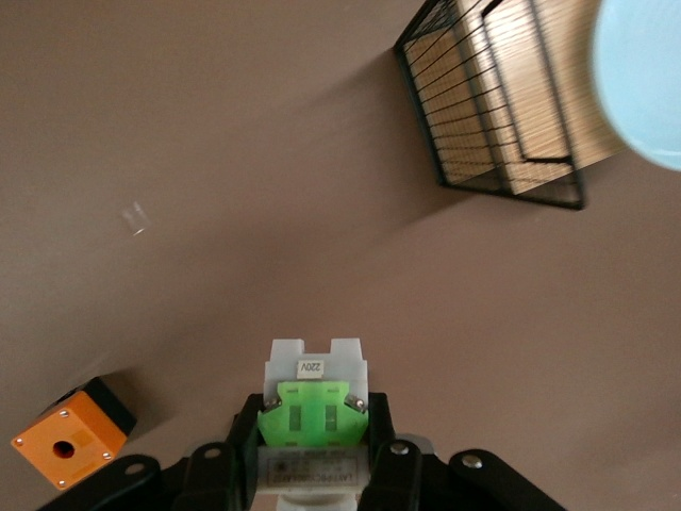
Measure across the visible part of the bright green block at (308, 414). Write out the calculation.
True span ~ 3.6 cm
Endpoints: (260, 414), (367, 414)
Apparent span = 367 - 260 = 107 px
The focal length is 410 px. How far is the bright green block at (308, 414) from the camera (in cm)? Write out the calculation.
Distance = focal length * true span / apparent span = 410 * 3.6 / 107 = 13.8 cm
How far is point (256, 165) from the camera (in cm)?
44.3
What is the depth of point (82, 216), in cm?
43.7
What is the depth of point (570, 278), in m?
0.510
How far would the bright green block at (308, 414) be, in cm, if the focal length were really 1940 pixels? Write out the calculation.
Distance = focal length * true span / apparent span = 1940 * 3.6 / 107 = 65.3 cm
